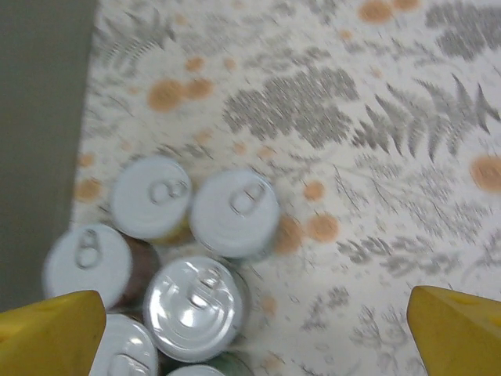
offset to the silver-lidded can near [126, 350], gripper frame	Left by 0.09 m, down by 0.13 m, forward by 0.08 m
the lid near [236, 211] along-axis distance ahead of gripper	0.15 m
